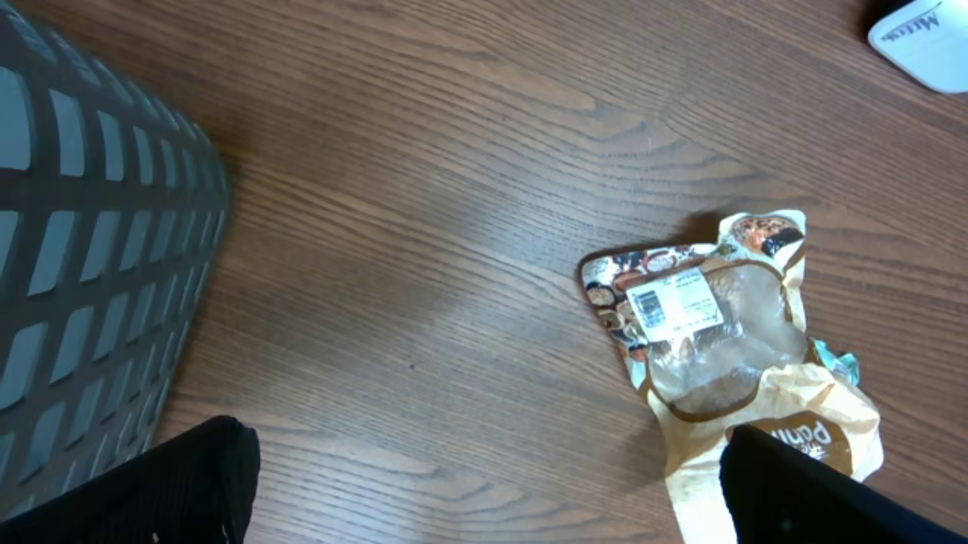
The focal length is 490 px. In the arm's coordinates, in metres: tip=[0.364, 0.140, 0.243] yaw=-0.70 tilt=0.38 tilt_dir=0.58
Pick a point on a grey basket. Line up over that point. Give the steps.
Grey basket: at (115, 191)
Going straight down, the gripper lands at: (445, 287)
Error right in the image ≈ -0.115 m
Error up in the image ≈ 0.053 m
Image right, in the arm's axes = (cos(yaw), sin(yaw)) = (cos(-0.70), sin(-0.70)) = (0.765, -0.644)
Image up, in the arm's axes = (-sin(yaw), cos(yaw)) = (0.644, 0.765)
Move = error right × image right + error up × image up = -0.115 × (0.765, -0.644) + 0.053 × (0.644, 0.765) = (-0.054, 0.115) m
New position = tip + move = (0.364, 0.140) + (-0.054, 0.115) = (0.310, 0.255) m
Distance to move = √((-0.054)² + 0.115²) = 0.127 m
Lined up before the move (within 0.02 m)? 0.127 ≥ 0.02, so no
